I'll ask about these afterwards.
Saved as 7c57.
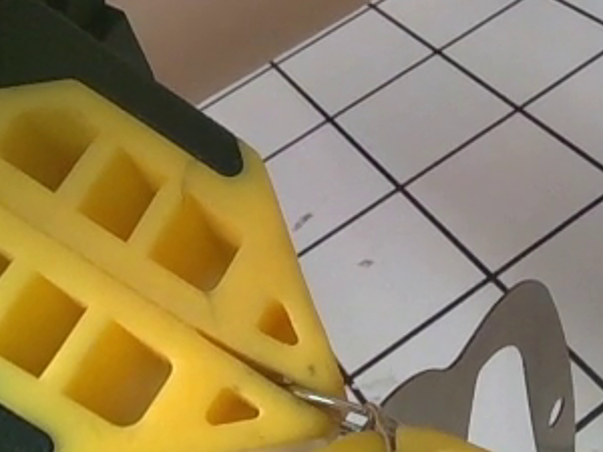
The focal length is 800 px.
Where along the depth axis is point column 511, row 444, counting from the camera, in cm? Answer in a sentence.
From where the picture was taken, point column 511, row 444 is about 38.3 centimeters away.
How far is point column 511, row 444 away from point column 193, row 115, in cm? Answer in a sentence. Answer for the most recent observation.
Between point column 511, row 444 and point column 193, row 115, the distance is 31.7 centimeters.
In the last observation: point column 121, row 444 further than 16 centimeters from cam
no
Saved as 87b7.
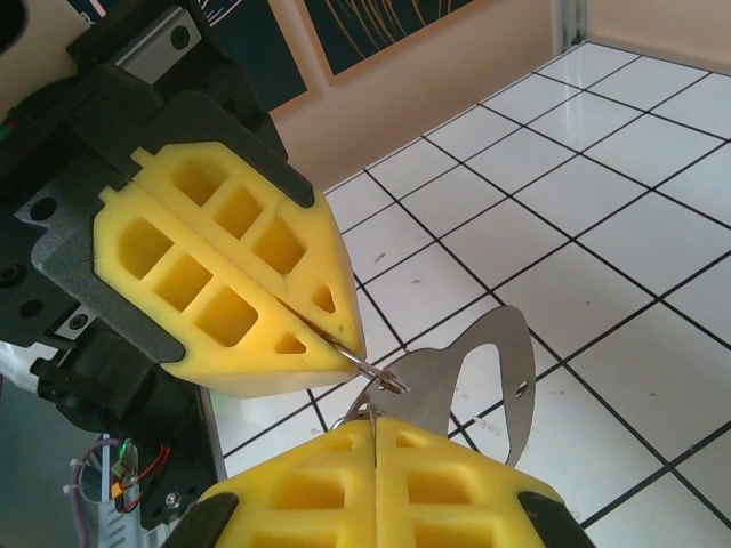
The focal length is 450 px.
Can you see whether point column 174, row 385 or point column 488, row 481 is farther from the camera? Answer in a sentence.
Comparing point column 488, row 481 and point column 174, row 385, the more distant object is point column 174, row 385.
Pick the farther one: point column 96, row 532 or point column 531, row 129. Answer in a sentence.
Measured from the camera, the farther of point column 96, row 532 and point column 531, row 129 is point column 531, row 129.
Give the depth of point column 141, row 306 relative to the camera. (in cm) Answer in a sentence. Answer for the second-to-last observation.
The distance between the lens and point column 141, row 306 is 10.6 centimeters.
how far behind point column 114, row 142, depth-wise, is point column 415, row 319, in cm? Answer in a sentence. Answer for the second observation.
Point column 415, row 319 is more remote from the camera than point column 114, row 142 by 35.1 centimeters.
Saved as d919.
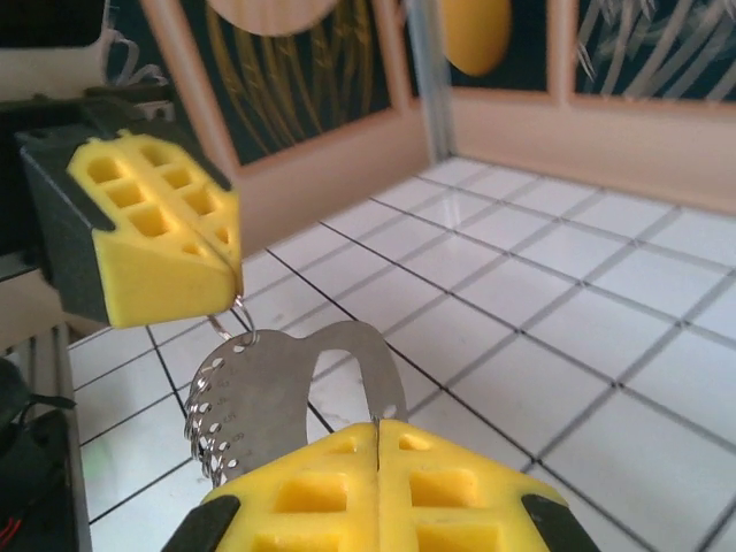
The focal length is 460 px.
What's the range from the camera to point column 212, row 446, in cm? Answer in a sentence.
Relative to the camera, point column 212, row 446 sits at a depth of 14.1 centimeters.
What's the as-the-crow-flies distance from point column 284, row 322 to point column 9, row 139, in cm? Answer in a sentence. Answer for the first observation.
Point column 9, row 139 lies at a distance from point column 284, row 322 of about 4.4 centimeters.
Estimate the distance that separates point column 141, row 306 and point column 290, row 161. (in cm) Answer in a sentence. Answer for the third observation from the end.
The 3D distance between point column 141, row 306 and point column 290, row 161 comes to 47.6 centimeters.
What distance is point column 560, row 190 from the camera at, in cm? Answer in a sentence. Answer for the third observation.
Looking through the camera, point column 560, row 190 is about 66.3 centimeters away.
